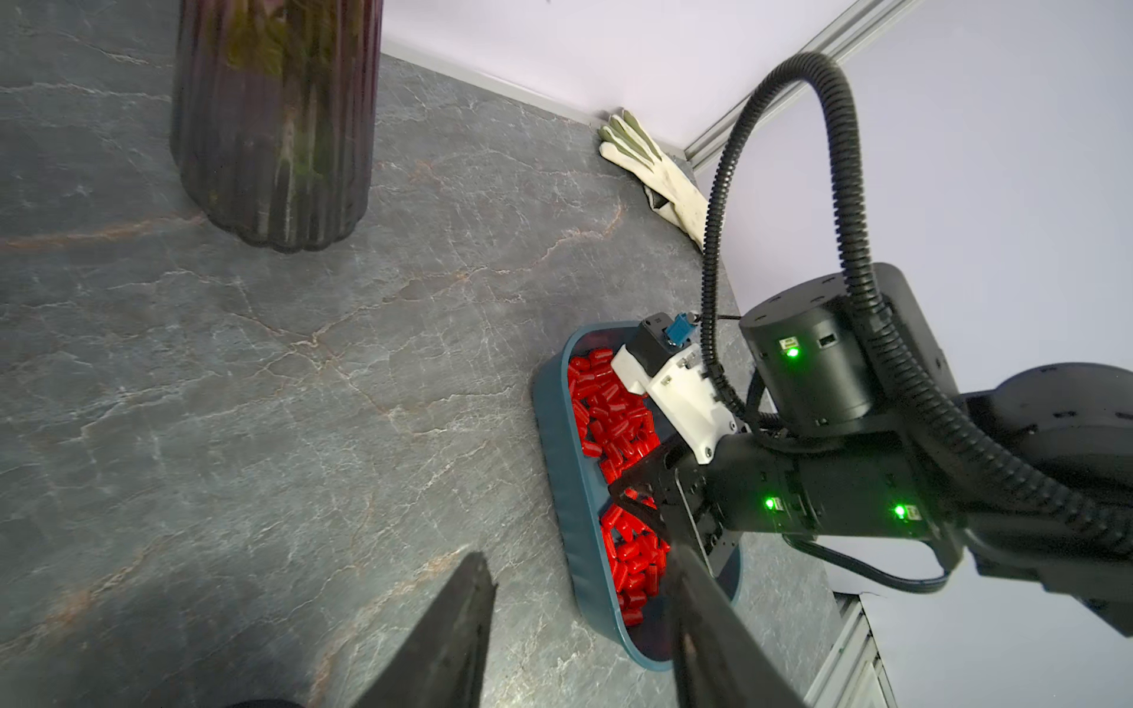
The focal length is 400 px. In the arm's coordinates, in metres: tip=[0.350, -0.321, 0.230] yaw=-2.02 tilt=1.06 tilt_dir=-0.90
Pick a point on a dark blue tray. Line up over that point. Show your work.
Dark blue tray: pixel (580, 492)
Spot straight below the gripper: (365, 559)
Error right in the picture ≈ 0.123 m
Error up in the picture ≈ 0.038 m
Picture right, in the arm's axes = (cos(yaw), sin(yaw)) = (cos(-2.02), sin(-2.02)) = (-0.434, -0.901)
Picture up, in the arm's axes = (-sin(yaw), cos(yaw)) = (0.901, -0.434)
Move = error right × picture right + error up × picture up = 0.123 × (-0.434, -0.901) + 0.038 × (0.901, -0.434) = (-0.019, -0.127) m
Goal = tip + move = (0.350, -0.321) + (-0.019, -0.127) = (0.331, -0.448) m
Distance to move = √((-0.019)² + (-0.127)²) = 0.128 m
Lined up to begin with (within 0.02 m)? 0.128 ≥ 0.02, so no
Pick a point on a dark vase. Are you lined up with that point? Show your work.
Dark vase: pixel (277, 62)
Spot straight below the gripper: (365, 559)
Error right in the picture ≈ -0.102 m
Error up in the picture ≈ 0.188 m
Picture right, in the arm's axes = (cos(yaw), sin(yaw)) = (cos(-2.02), sin(-2.02)) = (-0.434, -0.901)
Picture up, in the arm's axes = (-sin(yaw), cos(yaw)) = (0.901, -0.434)
Move = error right × picture right + error up × picture up = -0.102 × (-0.434, -0.901) + 0.188 × (0.901, -0.434) = (0.214, 0.010) m
Goal = tip + move = (0.350, -0.321) + (0.214, 0.010) = (0.564, -0.311) m
Distance to move = √(0.214² + 0.010²) = 0.214 m
Lined up (within 0.02 m)? 0.214 ≥ 0.02, so no
